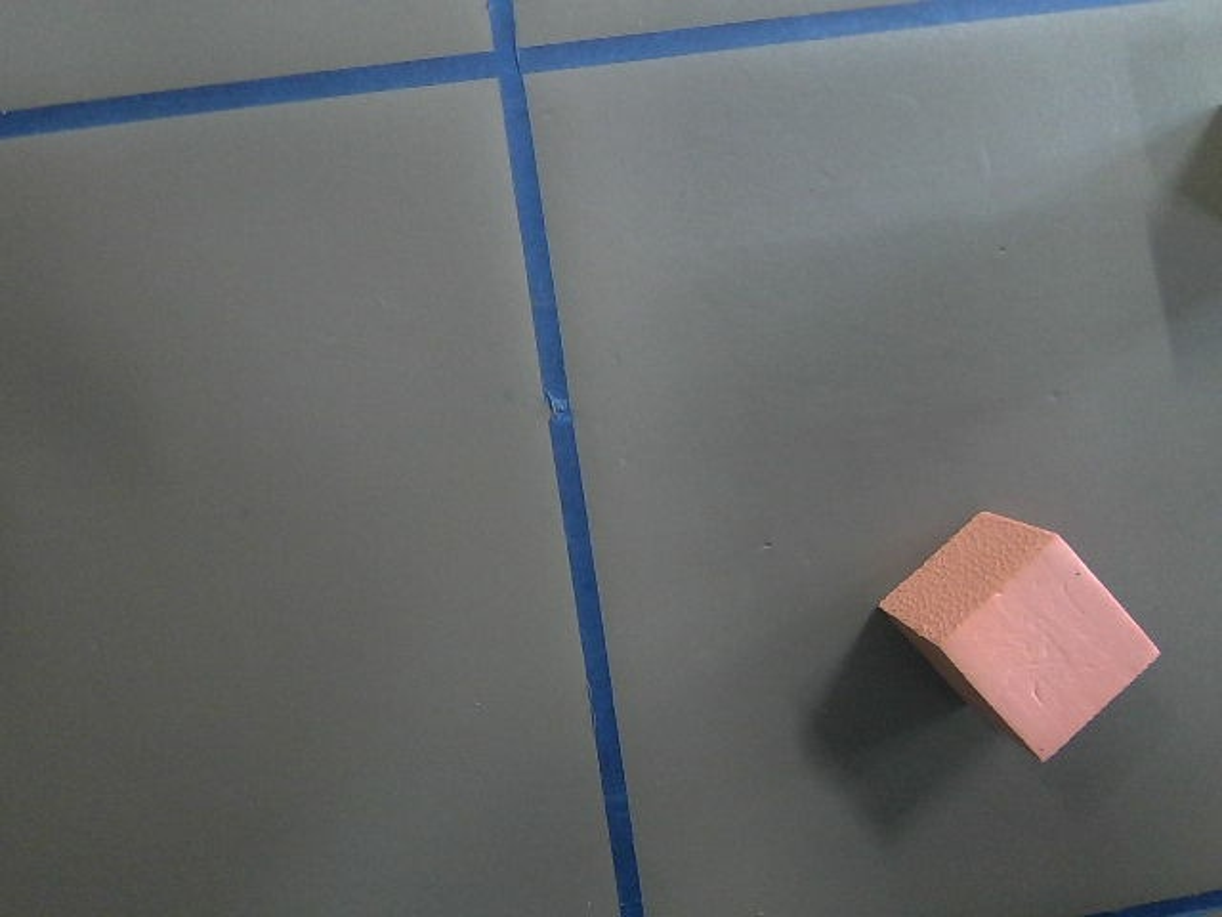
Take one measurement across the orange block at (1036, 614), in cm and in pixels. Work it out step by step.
Physical span: about 6.2 cm
Edge pixels: (959, 687), (1085, 568)
Span in pixels = sqrt((1085 - 959)^2 + (687 - 568)^2) = 173 px
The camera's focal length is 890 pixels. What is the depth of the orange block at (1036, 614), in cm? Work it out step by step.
Distance = focal length * physical span / span in pixels = 890 * 6.2 / 173 = 31.9 cm
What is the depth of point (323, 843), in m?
0.36
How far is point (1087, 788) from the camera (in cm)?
38.5
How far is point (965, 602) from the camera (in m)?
0.32
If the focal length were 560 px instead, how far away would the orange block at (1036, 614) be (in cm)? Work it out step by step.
Distance = focal length * physical span / span in pixels = 560 * 6.2 / 173 = 20.1 cm
